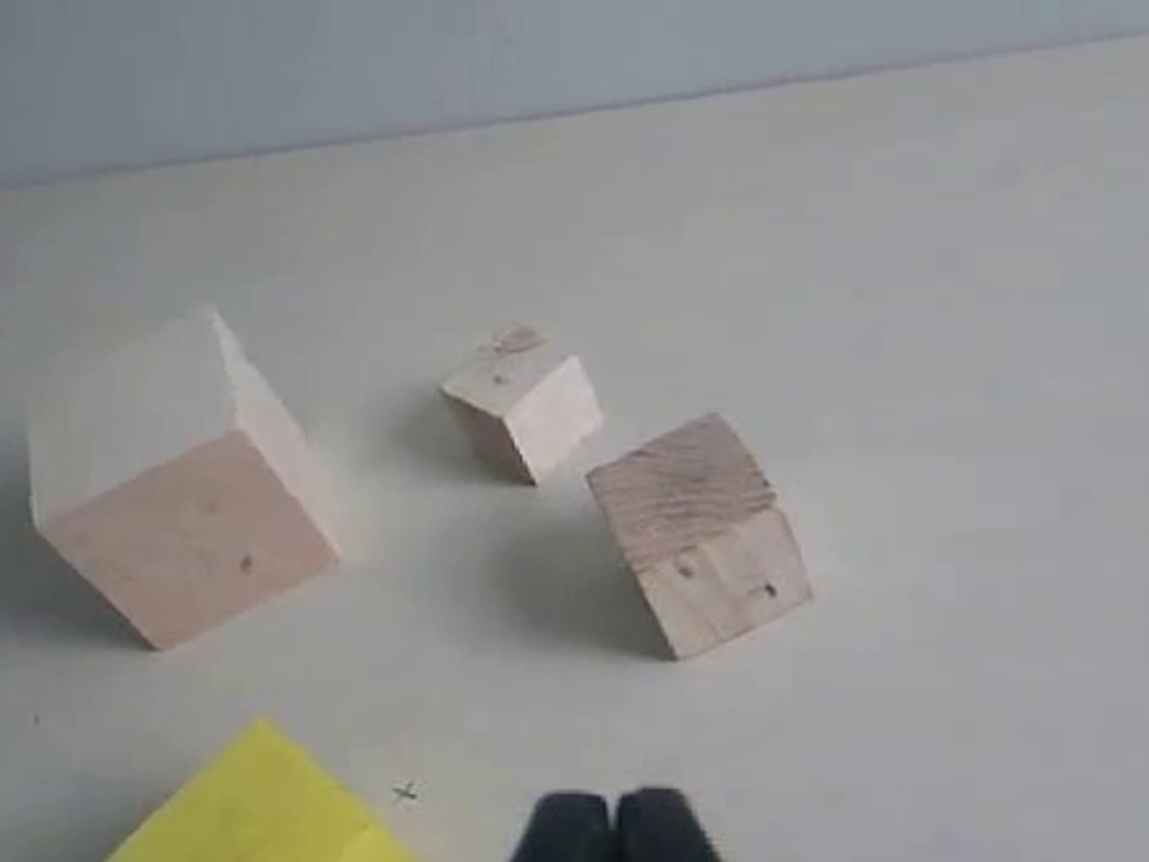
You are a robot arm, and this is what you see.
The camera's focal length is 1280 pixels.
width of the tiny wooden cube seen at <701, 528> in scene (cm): 5
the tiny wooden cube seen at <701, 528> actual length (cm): 7
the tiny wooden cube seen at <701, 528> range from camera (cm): 38
